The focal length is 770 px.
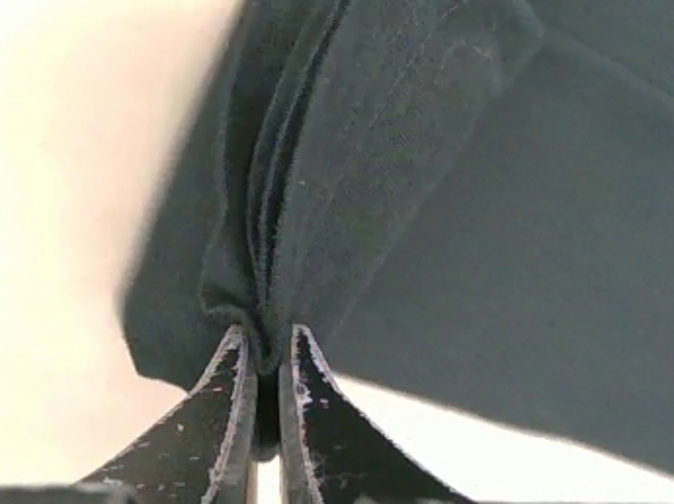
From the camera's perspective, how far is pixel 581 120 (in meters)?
0.227

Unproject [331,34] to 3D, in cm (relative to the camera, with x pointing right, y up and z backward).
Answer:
(-0.2, 5.2, -18.3)

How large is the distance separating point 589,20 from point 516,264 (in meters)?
0.072

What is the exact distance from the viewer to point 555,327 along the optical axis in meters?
0.246

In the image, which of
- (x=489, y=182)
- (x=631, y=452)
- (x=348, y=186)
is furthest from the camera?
(x=631, y=452)

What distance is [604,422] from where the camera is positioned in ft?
0.884

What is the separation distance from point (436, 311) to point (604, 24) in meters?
0.095

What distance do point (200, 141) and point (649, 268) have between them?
0.156m

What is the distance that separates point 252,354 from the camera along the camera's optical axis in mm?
124

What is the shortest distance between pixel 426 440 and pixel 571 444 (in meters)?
0.059

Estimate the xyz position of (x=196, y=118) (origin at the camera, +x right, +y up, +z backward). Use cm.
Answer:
(-3.4, 3.2, -18.3)

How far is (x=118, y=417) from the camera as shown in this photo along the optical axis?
200 millimetres

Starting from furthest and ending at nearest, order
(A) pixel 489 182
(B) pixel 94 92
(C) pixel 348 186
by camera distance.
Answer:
(A) pixel 489 182
(C) pixel 348 186
(B) pixel 94 92

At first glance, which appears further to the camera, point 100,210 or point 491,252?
point 491,252

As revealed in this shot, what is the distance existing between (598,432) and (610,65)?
12.6 centimetres

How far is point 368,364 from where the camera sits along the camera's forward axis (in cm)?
22.3

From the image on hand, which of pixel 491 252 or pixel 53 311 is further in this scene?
pixel 491 252

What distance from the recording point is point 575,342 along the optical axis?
252 millimetres

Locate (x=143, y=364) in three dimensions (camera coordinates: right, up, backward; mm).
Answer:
(-49, -29, -192)

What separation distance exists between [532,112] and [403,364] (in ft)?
0.267

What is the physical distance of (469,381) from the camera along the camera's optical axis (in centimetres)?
24.0

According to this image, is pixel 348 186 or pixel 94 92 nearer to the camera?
pixel 94 92

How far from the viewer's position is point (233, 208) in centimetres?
17.9
